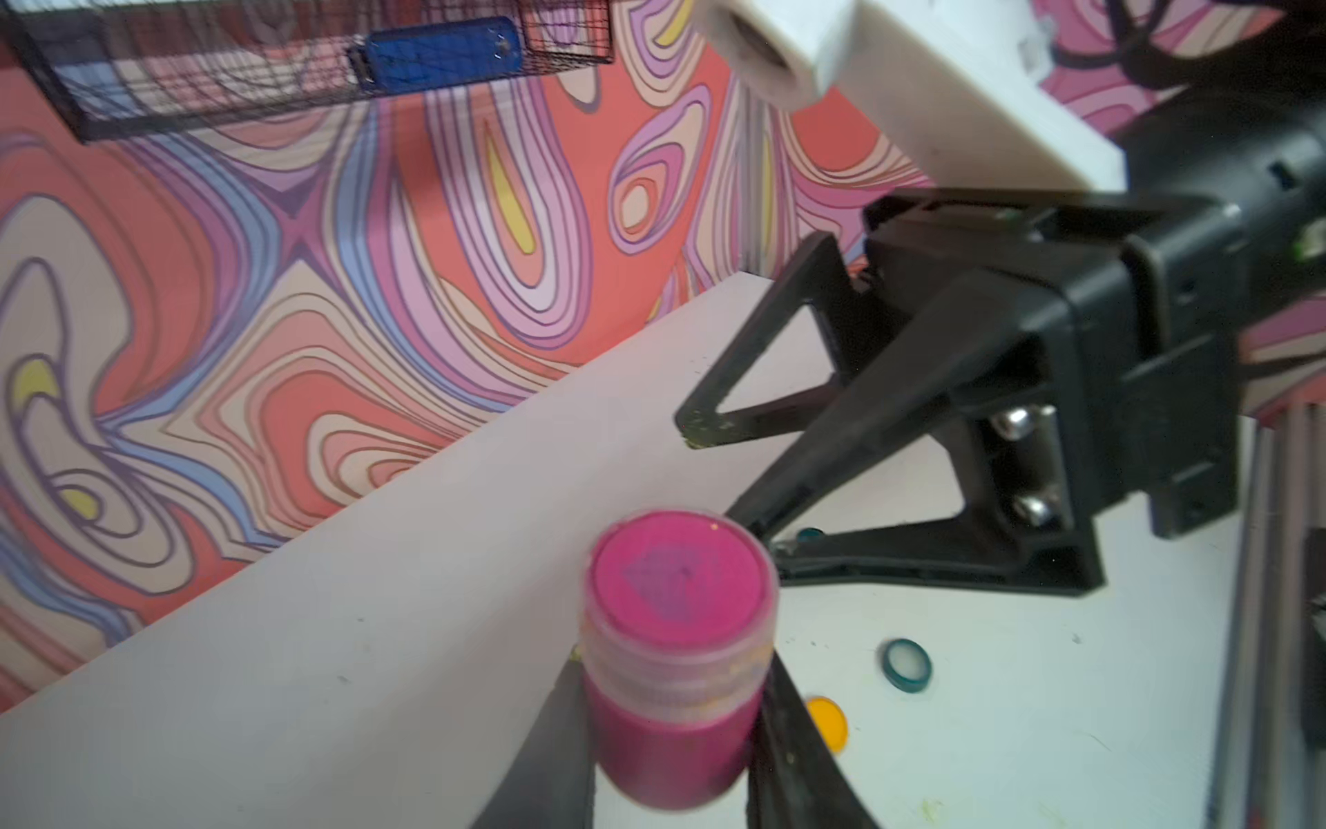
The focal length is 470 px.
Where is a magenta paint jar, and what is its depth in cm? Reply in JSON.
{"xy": [679, 574], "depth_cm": 7.6}
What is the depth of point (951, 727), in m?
0.321
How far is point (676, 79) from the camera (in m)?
0.698
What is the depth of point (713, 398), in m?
0.171
